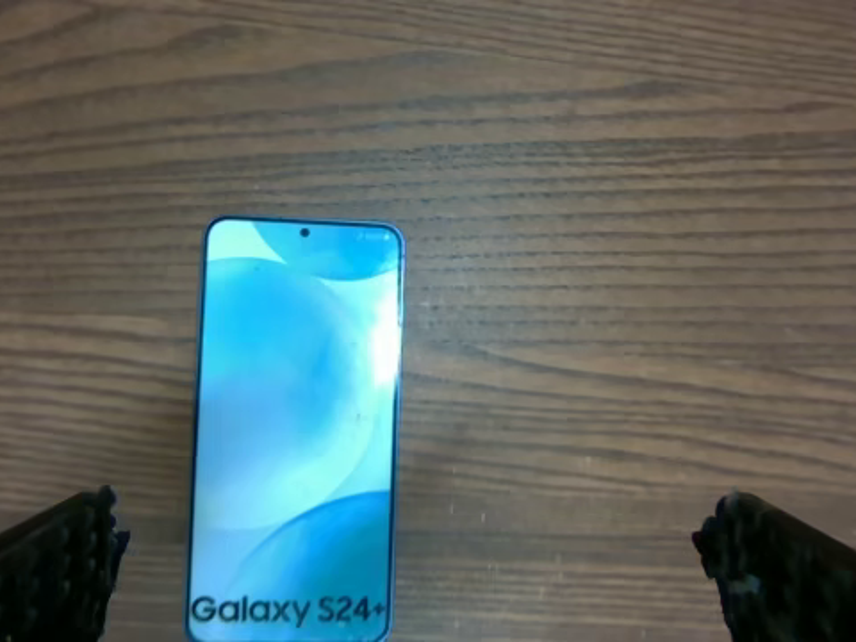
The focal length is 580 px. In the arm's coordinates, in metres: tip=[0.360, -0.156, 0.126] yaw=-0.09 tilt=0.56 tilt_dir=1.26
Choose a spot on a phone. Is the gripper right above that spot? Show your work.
Phone: at (302, 277)
Where the gripper would land: (349, 440)
Offset right in the picture ≈ -0.019 m
Offset up in the picture ≈ 0.061 m
Picture right, in the arm's axes = (cos(yaw), sin(yaw)) = (cos(-0.09), sin(-0.09)) = (0.996, -0.090)
Picture up, in the arm's axes = (-sin(yaw), cos(yaw)) = (0.090, 0.996)
Move = offset right × picture right + offset up × picture up = -0.019 × (0.996, -0.090) + 0.061 × (0.090, 0.996) = (-0.013, 0.062) m
Target = tip + move = (0.360, -0.156) + (-0.013, 0.062) = (0.347, -0.094) m
Length of the move = √((-0.013)² + 0.062²) = 0.063 m
Lined up (within 0.02 m)? 0.063 ≥ 0.02, so no
